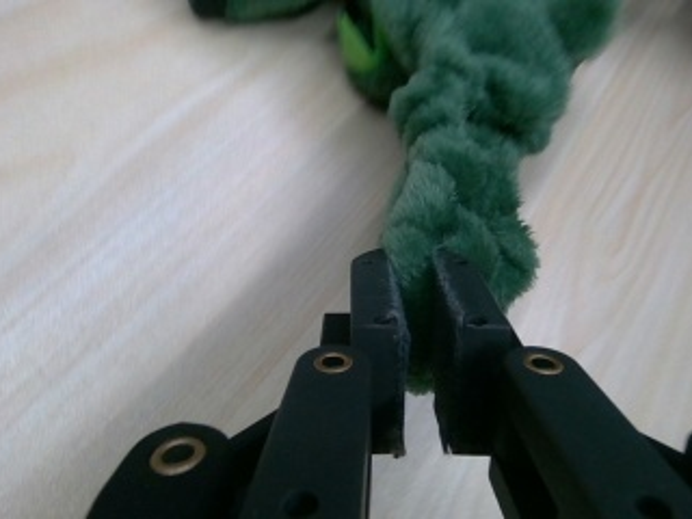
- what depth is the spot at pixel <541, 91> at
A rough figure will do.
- 5 in
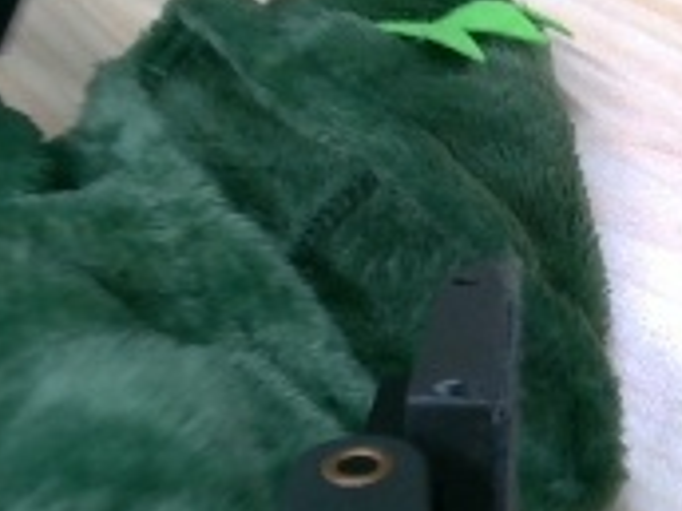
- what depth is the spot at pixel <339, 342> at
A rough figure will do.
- 5 in
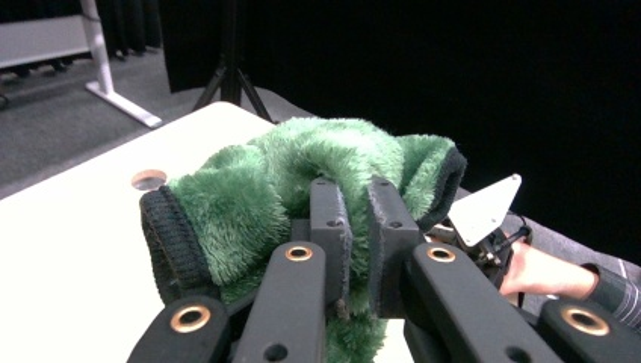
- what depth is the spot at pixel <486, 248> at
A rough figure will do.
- 14 in
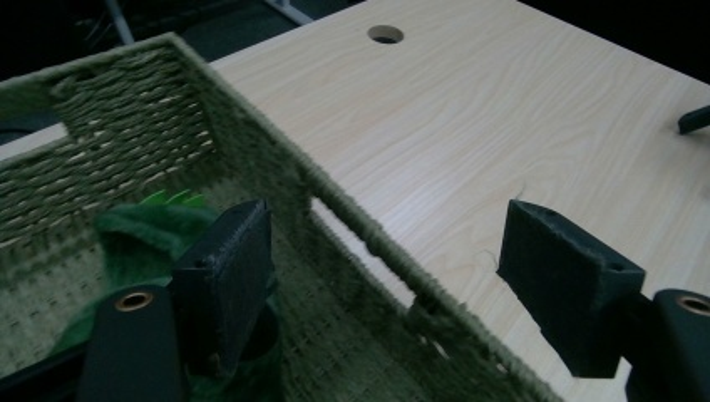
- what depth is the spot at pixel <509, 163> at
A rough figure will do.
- 14 in
